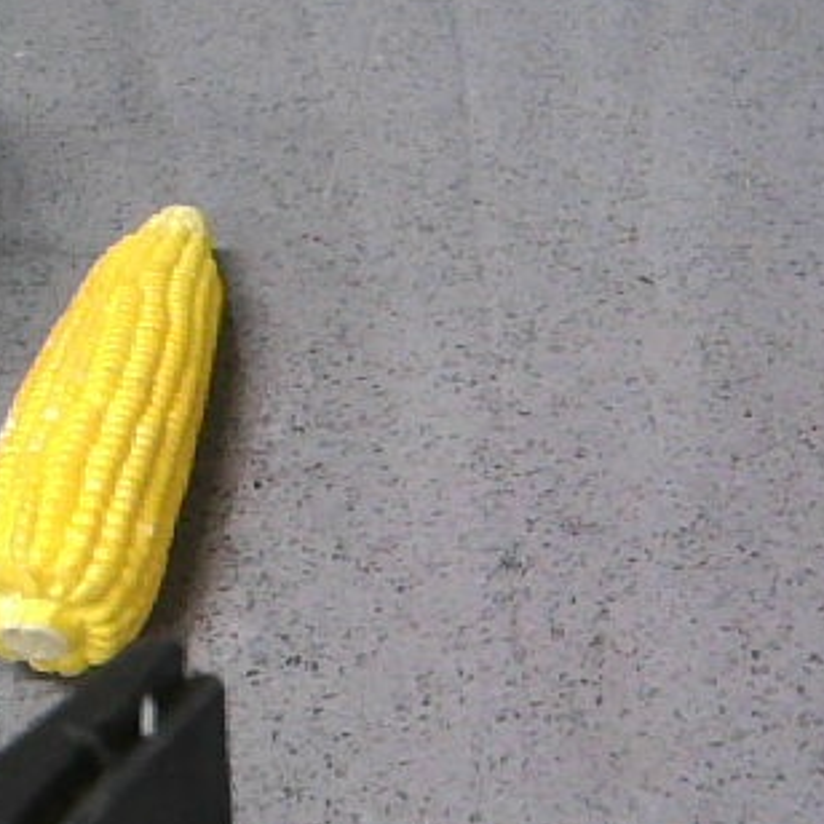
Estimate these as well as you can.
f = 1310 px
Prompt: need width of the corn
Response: 4.9 cm

